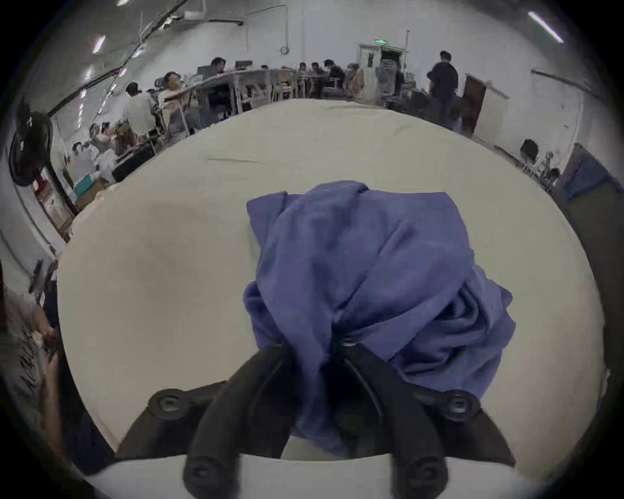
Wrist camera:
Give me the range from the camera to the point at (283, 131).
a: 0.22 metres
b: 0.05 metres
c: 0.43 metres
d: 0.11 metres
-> c: 0.43 metres
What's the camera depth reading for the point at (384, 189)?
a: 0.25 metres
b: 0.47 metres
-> a: 0.25 metres
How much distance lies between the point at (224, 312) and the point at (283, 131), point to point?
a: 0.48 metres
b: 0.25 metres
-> a: 0.48 metres
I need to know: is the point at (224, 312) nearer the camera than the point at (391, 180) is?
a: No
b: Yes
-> b: Yes
